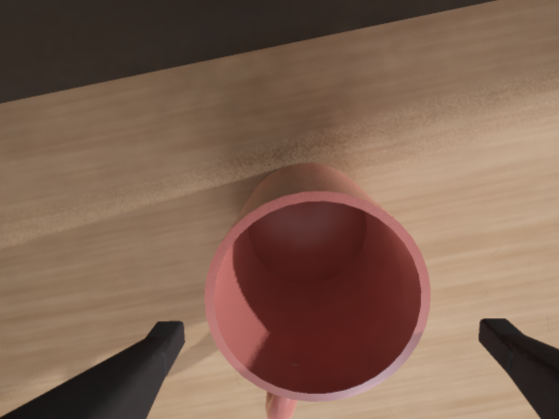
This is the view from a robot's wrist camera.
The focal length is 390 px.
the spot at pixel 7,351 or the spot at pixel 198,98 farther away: The spot at pixel 7,351.
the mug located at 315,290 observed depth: 8.4 inches.
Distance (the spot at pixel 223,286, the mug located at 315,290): 3.3 inches.
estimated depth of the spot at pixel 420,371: 9.3 inches.
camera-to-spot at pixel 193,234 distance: 8.8 inches.
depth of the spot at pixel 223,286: 5.5 inches.
